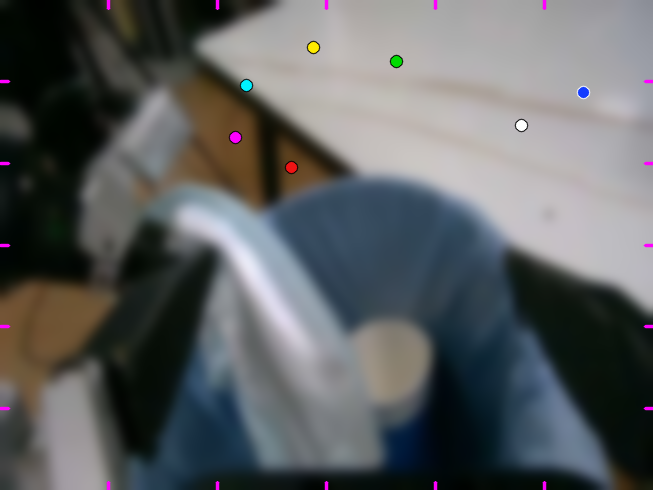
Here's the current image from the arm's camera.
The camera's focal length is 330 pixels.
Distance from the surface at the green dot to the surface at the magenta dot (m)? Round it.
around 1.83 m

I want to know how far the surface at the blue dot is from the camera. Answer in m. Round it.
around 0.42 m

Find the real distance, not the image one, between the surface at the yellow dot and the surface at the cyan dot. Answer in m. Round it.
around 0.17 m

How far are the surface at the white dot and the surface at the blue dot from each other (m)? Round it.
around 0.11 m

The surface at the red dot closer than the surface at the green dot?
no

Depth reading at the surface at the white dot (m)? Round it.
around 0.39 m

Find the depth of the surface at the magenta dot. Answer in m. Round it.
around 2.22 m

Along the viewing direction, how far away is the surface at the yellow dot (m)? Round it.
around 0.68 m

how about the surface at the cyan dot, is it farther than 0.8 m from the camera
no

